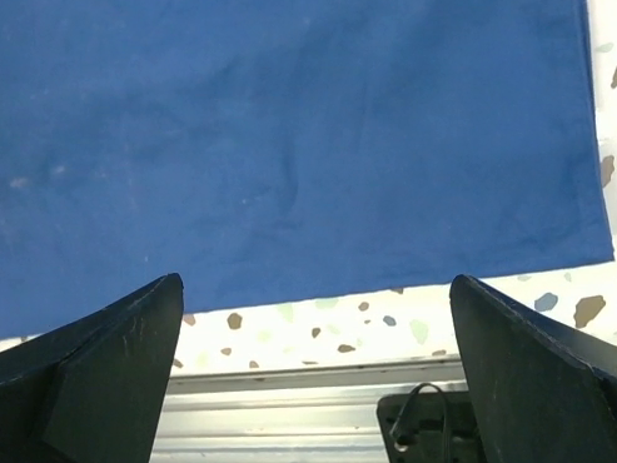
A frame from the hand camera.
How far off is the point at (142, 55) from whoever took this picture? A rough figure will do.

Around 30 cm.

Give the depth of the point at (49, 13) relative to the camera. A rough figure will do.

Around 31 cm.

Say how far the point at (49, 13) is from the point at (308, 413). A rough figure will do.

Around 34 cm.

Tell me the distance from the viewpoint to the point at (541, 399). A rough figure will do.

Around 9 cm.

